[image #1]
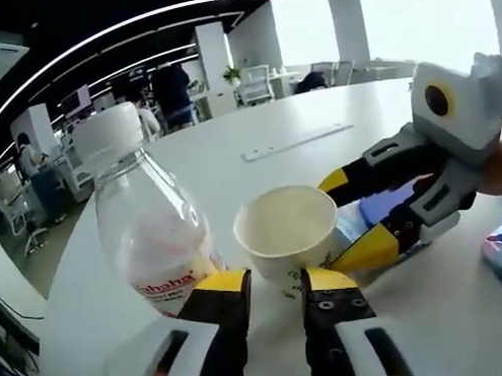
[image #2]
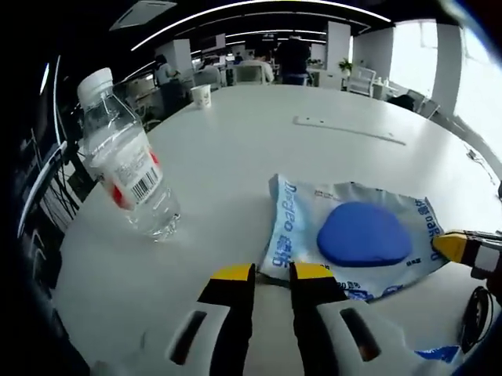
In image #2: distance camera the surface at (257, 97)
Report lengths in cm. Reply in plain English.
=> Estimated at 54.1 cm.
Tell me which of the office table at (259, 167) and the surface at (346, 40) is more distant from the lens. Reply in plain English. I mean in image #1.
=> The surface at (346, 40).
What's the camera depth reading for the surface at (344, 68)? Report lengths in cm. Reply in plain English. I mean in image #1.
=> Depth: 175.5 cm.
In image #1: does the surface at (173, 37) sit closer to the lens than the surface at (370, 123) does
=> no
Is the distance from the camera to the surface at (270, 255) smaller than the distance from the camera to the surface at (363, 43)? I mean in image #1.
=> yes
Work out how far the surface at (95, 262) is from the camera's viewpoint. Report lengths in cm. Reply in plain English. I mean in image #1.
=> About 26.2 cm from the camera.
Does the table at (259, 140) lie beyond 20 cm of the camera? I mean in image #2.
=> yes
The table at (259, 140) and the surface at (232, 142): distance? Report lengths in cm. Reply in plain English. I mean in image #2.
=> Roughly 4.9 cm.
